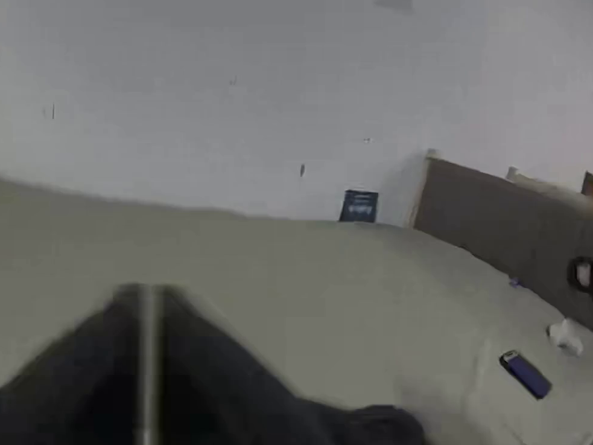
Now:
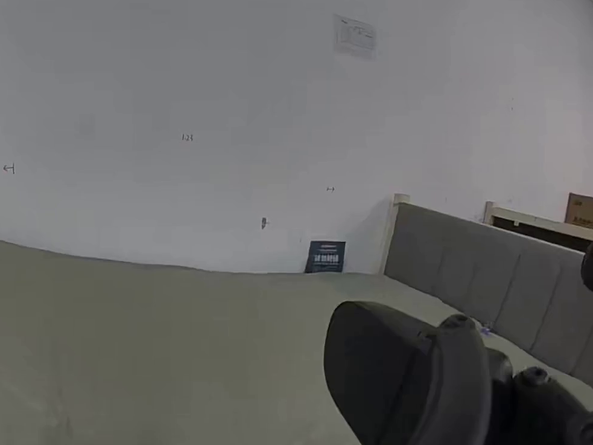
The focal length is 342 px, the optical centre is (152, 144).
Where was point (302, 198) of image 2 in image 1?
[339, 146]
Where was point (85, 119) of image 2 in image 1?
[128, 60]
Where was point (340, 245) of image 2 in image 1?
[373, 196]
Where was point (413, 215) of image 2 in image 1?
[444, 170]
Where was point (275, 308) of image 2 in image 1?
[319, 250]
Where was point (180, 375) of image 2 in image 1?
[243, 308]
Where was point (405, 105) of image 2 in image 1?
[437, 63]
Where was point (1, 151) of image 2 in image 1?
[41, 94]
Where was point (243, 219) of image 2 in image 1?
[283, 164]
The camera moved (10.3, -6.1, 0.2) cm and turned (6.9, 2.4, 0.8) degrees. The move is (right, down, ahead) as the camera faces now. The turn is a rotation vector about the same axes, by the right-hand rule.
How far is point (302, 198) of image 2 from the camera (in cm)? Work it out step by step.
In image 1: (339, 146)
Lens distortion: too large to triangulate
Estimated depth ≈ 124.5 cm
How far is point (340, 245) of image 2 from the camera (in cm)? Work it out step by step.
In image 1: (373, 196)
Lens distortion: too large to triangulate
Estimated depth ≈ 125.4 cm
